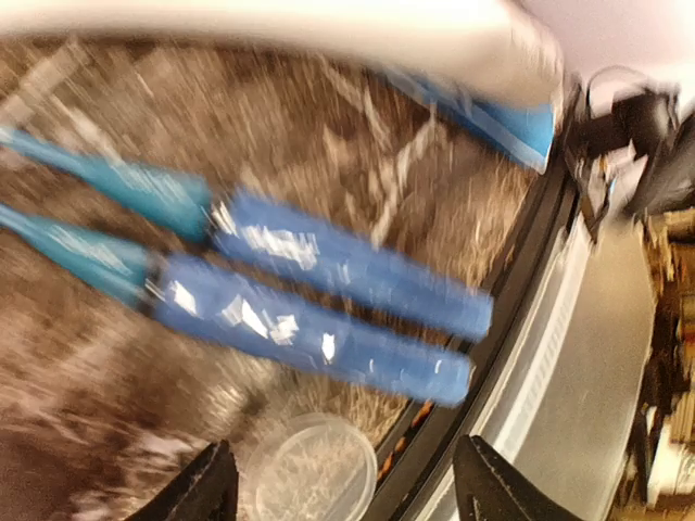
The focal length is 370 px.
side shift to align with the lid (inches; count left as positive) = +0.6
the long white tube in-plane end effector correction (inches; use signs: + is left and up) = [-3.0, +4.9]
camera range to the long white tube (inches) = 6.7
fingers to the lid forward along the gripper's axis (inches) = 1.4
